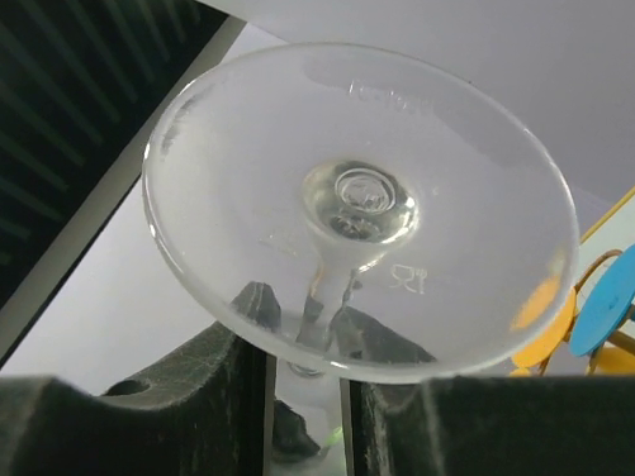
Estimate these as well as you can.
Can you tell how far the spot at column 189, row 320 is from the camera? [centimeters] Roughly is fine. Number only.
83

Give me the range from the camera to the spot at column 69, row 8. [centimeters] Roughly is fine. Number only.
200

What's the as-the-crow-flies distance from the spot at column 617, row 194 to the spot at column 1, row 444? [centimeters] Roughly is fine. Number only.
97

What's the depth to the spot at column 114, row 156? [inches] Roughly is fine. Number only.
111

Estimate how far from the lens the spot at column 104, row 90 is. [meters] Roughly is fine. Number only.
2.45

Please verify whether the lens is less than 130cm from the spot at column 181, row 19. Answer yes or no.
no

